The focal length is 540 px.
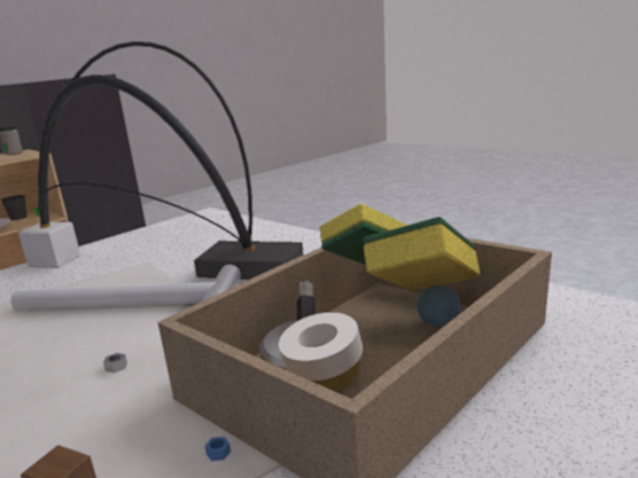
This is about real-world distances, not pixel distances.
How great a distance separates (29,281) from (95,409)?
1.304ft

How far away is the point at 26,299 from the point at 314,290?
361 millimetres

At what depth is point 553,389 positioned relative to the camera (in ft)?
1.430

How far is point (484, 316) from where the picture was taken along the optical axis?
415mm

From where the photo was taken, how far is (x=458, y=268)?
0.481m

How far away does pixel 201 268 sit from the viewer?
711 mm

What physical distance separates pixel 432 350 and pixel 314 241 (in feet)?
1.589

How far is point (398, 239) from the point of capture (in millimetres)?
454

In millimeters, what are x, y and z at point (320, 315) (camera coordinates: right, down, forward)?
(1, 64, 439)

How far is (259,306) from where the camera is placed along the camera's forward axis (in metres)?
0.498

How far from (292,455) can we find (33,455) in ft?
0.669

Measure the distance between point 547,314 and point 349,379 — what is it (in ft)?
0.792

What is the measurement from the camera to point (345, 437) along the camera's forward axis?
1.014ft

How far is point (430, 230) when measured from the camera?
0.441 metres

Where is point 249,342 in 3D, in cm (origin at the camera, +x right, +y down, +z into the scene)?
(-6.5, 9.7, 49.5)

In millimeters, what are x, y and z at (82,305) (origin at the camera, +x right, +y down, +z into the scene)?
(-287, 81, 632)

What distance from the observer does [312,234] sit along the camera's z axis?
86.3 centimetres

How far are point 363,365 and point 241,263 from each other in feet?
0.886
